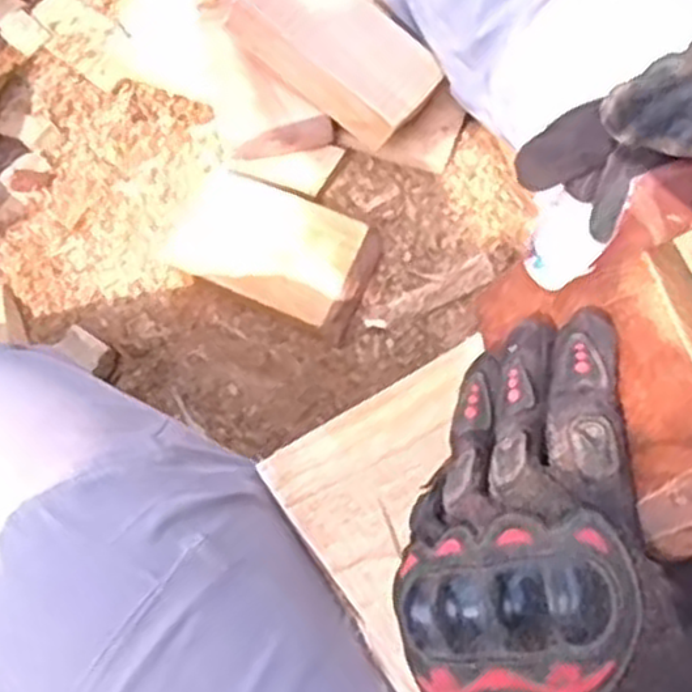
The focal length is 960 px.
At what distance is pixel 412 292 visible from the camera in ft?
2.443

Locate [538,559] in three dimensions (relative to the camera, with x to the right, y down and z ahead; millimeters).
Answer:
(61, 67, 306)

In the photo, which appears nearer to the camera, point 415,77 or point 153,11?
point 415,77

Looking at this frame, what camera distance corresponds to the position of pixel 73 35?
0.939 metres

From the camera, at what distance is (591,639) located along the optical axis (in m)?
0.300

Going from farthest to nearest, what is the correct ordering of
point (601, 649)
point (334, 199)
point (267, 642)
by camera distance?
1. point (334, 199)
2. point (267, 642)
3. point (601, 649)

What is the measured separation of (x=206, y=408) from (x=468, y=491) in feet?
1.458

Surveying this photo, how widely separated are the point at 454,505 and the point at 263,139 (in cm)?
49.7

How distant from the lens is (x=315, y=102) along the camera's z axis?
751 millimetres

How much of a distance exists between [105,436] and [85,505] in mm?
33

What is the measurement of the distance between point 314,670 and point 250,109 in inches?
19.76

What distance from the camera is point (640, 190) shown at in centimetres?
35.9

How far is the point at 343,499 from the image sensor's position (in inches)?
17.33

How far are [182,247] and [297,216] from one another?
0.102 meters

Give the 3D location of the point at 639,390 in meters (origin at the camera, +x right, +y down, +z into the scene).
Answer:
(0.108, 0.016, 0.350)

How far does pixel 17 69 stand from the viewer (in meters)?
1.036

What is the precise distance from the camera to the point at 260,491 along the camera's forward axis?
0.443 meters

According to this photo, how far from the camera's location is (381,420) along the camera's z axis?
0.461 m

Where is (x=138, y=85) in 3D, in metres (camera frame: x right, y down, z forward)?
(-0.190, -0.238, 0.868)

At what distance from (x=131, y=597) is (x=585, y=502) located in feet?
0.597

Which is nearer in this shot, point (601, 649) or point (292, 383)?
point (601, 649)

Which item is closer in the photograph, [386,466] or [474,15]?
[386,466]

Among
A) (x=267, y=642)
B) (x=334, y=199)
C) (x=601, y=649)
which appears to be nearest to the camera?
(x=601, y=649)
